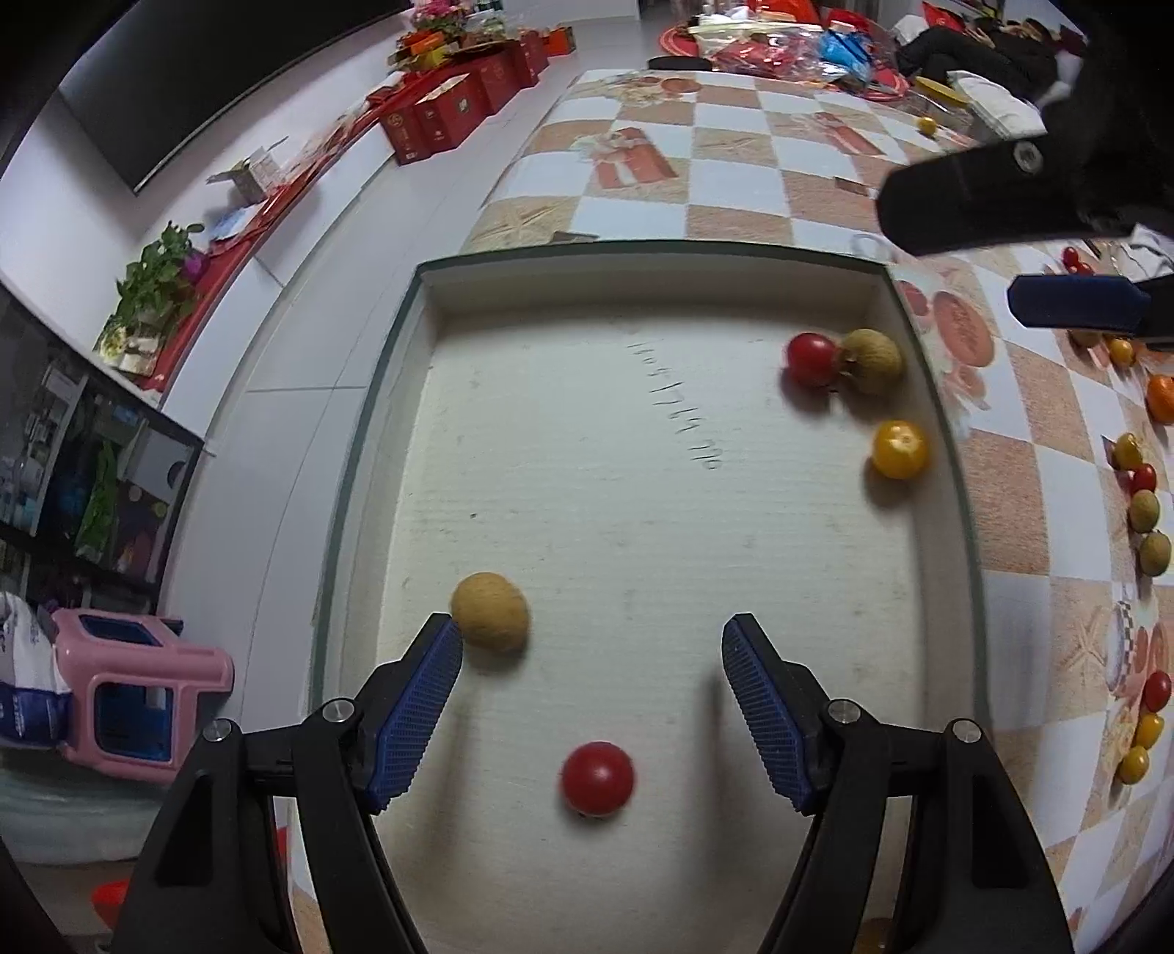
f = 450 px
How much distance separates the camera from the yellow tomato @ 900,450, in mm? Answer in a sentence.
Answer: Along the camera's viewing axis, the yellow tomato @ 900,450 is 132 millimeters out.
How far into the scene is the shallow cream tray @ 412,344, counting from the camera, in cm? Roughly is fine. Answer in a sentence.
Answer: The shallow cream tray @ 412,344 is at a depth of 18 centimeters.
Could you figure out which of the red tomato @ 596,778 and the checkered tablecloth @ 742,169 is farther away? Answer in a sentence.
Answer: Of the red tomato @ 596,778 and the checkered tablecloth @ 742,169, the one farther from the camera is the checkered tablecloth.
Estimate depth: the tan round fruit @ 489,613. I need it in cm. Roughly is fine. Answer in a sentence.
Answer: The tan round fruit @ 489,613 has a depth from the camera of 13 centimeters.
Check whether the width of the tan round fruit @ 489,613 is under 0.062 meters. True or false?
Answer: true
